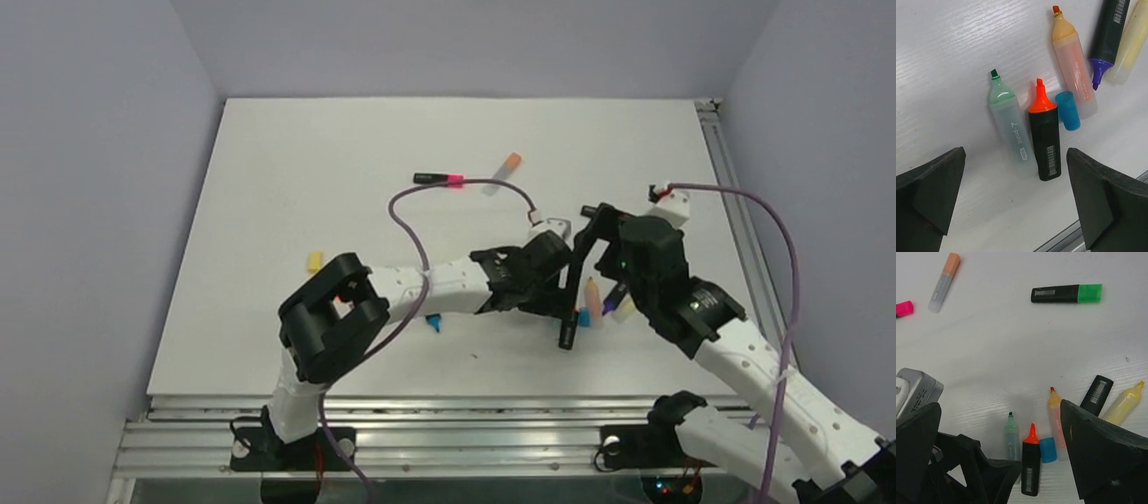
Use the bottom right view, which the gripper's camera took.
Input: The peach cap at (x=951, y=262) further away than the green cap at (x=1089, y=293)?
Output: yes
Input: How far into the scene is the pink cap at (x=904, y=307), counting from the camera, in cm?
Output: It's about 39.9 cm away.
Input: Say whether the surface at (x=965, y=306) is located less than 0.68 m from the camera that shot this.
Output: yes
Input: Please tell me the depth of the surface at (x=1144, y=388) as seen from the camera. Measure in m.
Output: I'd estimate 0.283 m.
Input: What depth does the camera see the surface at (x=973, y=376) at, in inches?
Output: Depth: 13.8 in.
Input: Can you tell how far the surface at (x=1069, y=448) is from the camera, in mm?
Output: About 130 mm.
